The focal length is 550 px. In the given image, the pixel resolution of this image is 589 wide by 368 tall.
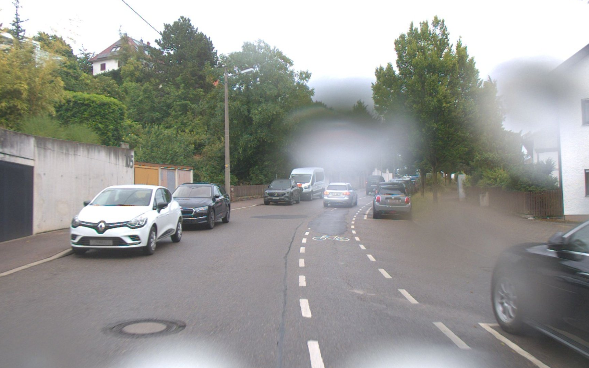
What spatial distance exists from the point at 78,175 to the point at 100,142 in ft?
14.4

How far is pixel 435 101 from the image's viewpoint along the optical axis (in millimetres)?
24087

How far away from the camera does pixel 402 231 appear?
64.8 feet

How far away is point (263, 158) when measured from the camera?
51.7m

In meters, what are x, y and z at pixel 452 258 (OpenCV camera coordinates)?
(3.53, 1.59, 12.45)

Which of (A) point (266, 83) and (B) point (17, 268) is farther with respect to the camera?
(A) point (266, 83)

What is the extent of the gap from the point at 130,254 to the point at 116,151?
12460mm

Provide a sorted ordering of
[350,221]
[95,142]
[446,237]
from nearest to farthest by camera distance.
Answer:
1. [446,237]
2. [95,142]
3. [350,221]

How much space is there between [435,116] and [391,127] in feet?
14.9

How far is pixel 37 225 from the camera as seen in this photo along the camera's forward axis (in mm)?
15535

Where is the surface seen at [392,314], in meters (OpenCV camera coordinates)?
(1.23, 1.56, 6.96)

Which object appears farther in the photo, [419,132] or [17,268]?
[419,132]

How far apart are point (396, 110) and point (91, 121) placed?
525 inches

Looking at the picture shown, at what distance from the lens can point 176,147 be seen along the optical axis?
169 ft

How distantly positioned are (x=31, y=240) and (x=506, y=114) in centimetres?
4879

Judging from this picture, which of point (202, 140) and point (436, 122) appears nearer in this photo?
point (436, 122)

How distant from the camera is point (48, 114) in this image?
19.4m

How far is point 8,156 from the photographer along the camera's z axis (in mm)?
14060

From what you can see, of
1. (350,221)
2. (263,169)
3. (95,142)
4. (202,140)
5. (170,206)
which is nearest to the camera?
(170,206)

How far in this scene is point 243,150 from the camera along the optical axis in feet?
152

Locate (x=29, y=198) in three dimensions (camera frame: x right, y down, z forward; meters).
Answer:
(-7.27, 0.38, 15.13)

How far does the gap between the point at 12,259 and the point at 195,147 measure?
4568cm

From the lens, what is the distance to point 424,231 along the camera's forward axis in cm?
1975
